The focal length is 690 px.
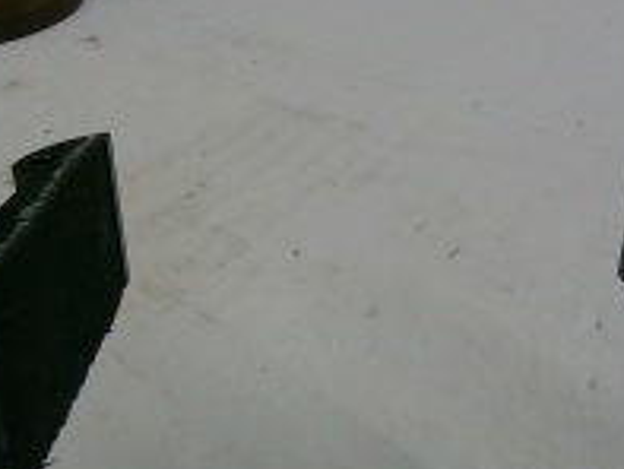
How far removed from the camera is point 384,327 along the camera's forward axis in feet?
0.57

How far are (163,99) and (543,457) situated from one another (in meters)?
0.20

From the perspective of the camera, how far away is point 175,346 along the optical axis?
0.17 meters

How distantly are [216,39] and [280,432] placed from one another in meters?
0.22

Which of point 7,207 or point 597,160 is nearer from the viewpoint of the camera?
point 7,207

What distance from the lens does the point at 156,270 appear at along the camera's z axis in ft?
0.64

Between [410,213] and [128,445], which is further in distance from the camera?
[410,213]

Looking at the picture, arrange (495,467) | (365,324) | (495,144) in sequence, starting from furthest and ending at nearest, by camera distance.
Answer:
(495,144) → (365,324) → (495,467)

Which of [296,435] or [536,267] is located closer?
[296,435]

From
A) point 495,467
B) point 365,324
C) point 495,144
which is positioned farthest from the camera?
point 495,144

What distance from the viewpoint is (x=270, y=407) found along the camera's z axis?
0.512 ft

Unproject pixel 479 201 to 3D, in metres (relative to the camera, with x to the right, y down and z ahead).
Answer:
(0.052, -0.010, 0.211)

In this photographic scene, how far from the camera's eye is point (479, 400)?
0.15 meters

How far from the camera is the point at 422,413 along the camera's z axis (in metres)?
0.15

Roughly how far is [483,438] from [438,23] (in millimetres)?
224

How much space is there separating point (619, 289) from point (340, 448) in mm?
86

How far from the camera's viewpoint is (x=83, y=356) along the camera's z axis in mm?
95

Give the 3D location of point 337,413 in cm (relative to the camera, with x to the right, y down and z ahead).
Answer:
(0.6, 4.0, 15.4)

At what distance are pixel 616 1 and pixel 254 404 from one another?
0.28 metres

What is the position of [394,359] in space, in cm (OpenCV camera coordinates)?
(2.0, 3.0, 16.5)

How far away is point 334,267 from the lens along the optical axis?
19.1 centimetres

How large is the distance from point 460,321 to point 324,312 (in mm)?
34

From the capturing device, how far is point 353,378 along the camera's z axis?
0.16 meters
